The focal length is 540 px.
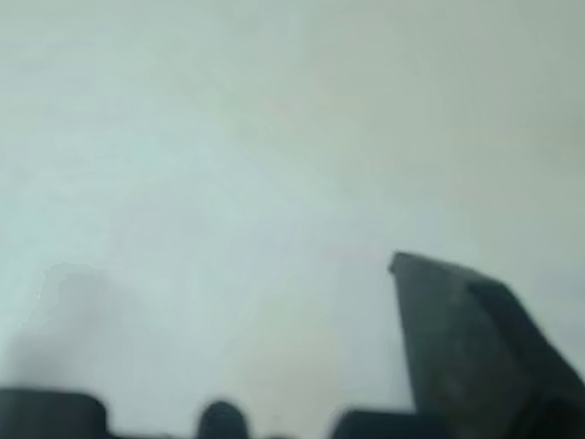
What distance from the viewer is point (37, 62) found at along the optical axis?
20.8cm

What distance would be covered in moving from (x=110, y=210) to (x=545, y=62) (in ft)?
0.667

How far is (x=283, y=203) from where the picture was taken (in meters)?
0.205

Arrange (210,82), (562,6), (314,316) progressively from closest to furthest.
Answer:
(314,316), (210,82), (562,6)

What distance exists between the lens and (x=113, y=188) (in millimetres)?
190

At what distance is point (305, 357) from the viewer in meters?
0.177

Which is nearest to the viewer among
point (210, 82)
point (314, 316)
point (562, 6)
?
point (314, 316)

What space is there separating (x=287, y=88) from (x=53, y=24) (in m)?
0.099

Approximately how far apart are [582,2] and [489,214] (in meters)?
0.141

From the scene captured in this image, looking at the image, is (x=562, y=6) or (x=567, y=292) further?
(x=562, y=6)

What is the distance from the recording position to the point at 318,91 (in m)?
0.235

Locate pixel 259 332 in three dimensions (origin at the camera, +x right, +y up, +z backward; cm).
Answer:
(-1.0, -3.7, -17.7)

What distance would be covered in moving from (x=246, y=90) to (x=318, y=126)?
32 millimetres

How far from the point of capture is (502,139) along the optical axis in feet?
0.805

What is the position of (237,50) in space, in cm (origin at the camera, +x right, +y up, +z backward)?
(-2.4, 7.0, -23.7)

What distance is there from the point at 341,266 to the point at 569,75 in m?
0.147

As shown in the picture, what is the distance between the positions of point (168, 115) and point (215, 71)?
3.0cm

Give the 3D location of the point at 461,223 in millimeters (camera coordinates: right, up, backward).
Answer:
(62, -3, -220)

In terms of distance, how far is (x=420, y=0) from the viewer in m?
0.277

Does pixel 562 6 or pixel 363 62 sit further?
pixel 562 6

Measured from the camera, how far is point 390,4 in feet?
0.893

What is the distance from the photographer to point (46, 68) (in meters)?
0.208

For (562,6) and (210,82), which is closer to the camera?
(210,82)
